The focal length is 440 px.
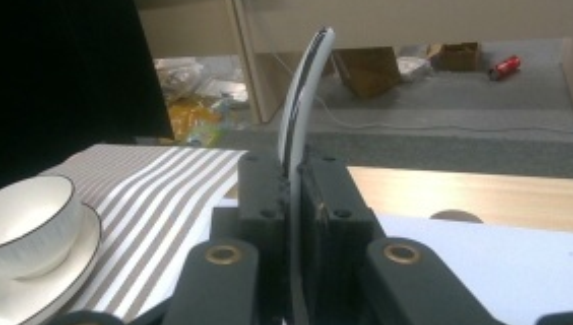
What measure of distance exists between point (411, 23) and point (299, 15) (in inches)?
15.71

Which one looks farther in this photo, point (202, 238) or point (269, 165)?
point (202, 238)

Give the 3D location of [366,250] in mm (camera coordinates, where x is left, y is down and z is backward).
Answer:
(-13, 14, -73)

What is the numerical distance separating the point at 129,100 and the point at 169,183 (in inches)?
45.52

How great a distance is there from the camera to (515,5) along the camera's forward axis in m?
1.43

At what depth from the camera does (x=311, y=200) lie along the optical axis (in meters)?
0.09

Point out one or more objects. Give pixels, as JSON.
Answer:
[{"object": "spoon handle", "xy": [303, 92]}]

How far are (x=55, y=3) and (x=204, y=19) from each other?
59.5 centimetres

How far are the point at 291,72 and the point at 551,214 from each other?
184.5cm

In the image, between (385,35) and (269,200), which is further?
(385,35)

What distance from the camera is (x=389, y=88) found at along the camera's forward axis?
203.2cm

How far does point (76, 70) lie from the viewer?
1.40 m

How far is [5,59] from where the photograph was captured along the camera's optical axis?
3.754ft

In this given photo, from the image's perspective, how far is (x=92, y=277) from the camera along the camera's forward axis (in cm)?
40.8

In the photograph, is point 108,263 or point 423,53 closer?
point 108,263

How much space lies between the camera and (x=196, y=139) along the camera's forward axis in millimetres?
1888

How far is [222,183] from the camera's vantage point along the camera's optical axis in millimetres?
507

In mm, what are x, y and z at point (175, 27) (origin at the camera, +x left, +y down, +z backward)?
(473, -577, -1836)
